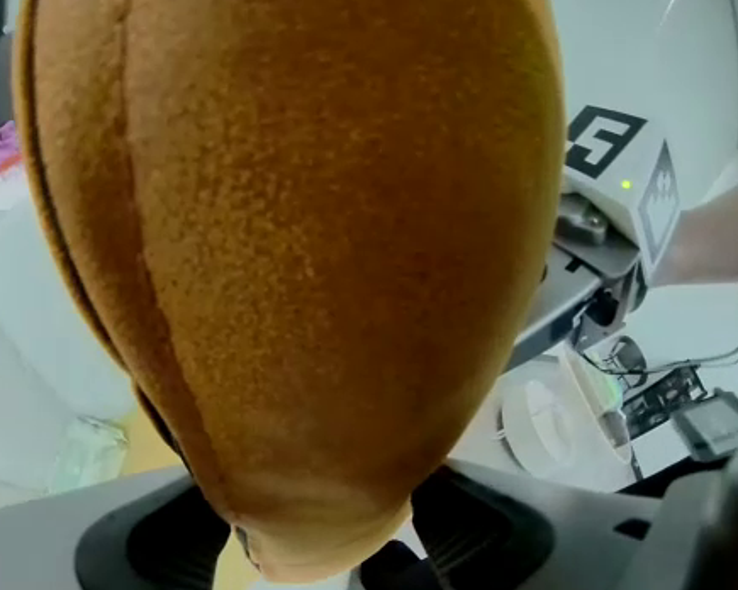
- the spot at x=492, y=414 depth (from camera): 46.6in
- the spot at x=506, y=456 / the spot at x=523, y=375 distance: 16.8in
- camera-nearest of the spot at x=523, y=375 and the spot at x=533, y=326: The spot at x=533, y=326
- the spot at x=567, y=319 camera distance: 4.8in
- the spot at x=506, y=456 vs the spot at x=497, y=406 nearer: The spot at x=506, y=456
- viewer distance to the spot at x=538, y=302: 5.0in
